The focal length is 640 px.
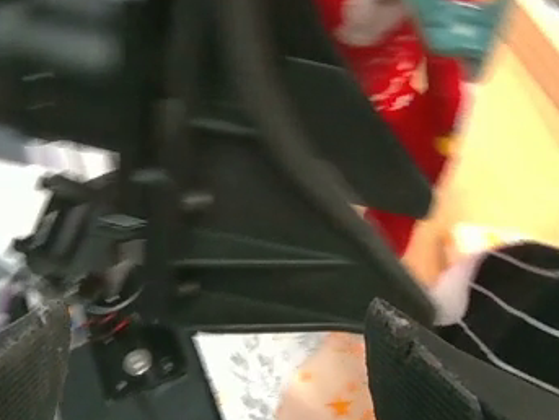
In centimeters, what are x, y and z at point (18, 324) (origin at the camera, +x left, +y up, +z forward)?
(5.2, -2.3, 12.2)

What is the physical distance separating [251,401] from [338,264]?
1.133ft

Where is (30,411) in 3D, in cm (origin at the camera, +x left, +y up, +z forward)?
(4.7, -3.8, 11.6)

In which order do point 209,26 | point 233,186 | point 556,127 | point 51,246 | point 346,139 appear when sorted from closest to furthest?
point 209,26 < point 233,186 < point 346,139 < point 51,246 < point 556,127

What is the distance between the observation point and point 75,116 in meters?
0.177

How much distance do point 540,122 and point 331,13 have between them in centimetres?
39.7

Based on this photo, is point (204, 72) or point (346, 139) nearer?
point (204, 72)

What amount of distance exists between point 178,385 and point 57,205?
0.181 metres

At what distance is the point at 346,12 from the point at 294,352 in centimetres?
33.3

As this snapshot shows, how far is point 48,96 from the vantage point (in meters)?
0.176

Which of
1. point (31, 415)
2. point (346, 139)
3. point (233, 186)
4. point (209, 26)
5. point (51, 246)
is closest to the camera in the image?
point (31, 415)

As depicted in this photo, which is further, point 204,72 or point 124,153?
point 124,153

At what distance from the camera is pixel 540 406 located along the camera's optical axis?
0.292 feet

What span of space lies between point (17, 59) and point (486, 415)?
14.9cm

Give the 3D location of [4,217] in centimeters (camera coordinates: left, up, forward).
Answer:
(18.0, -0.5, 40.3)

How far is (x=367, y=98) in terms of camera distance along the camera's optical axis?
0.229 metres

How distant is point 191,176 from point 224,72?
0.029m

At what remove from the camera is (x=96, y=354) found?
516 millimetres

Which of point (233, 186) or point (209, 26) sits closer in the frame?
point (209, 26)

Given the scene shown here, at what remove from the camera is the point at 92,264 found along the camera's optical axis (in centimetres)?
41.4

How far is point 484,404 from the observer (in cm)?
8.9

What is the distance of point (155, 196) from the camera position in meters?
0.159

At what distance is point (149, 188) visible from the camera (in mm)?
158
